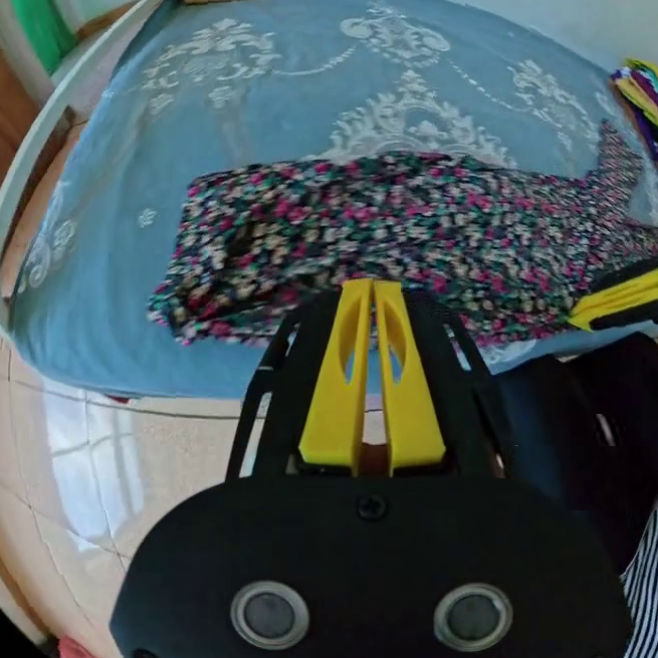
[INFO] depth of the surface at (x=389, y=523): 4.8 centimetres
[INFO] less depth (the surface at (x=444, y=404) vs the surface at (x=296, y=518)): the surface at (x=296, y=518)
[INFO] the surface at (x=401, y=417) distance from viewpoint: 7.3 centimetres
